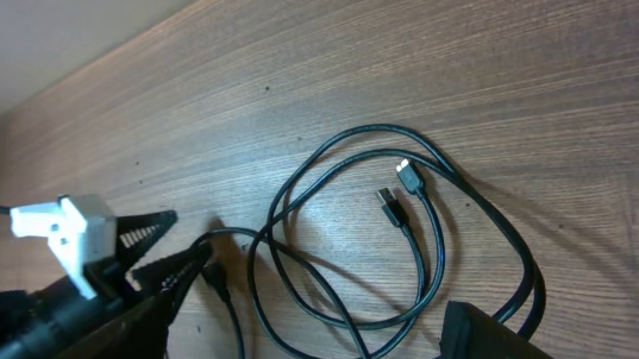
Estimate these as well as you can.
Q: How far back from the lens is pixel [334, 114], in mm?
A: Its depth is about 349 mm.
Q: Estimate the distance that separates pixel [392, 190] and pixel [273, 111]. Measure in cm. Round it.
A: Best guess: 15 cm.
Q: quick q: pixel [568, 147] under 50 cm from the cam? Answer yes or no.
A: yes
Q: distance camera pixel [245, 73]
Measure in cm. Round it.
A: 42 cm from the camera.
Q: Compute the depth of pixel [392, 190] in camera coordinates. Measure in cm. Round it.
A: That's 31 cm.
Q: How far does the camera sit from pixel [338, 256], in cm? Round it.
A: 33 cm.
